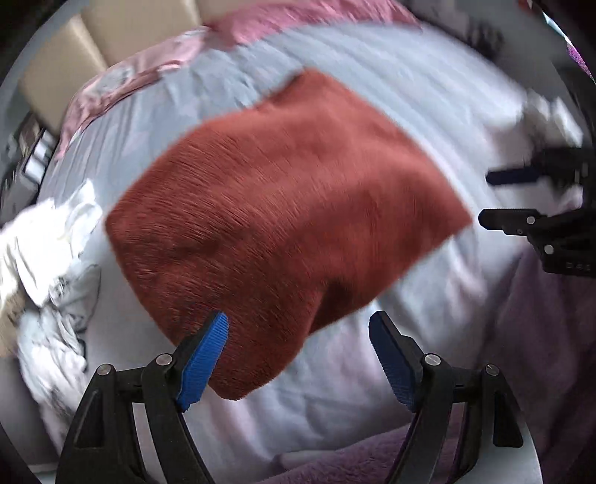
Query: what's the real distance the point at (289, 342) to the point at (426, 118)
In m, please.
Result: approx. 0.342 m
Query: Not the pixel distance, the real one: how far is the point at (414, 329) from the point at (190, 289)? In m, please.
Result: approx. 0.186 m
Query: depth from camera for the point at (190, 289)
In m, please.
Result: approx. 0.134 m
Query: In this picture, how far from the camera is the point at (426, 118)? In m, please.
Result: approx. 0.257 m
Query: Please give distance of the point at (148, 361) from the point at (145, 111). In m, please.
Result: approx. 0.517 m
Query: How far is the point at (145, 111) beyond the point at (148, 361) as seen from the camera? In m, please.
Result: approx. 0.174 m
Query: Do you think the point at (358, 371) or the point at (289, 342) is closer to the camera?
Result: the point at (289, 342)
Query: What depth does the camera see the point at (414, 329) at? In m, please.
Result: approx. 0.182 m
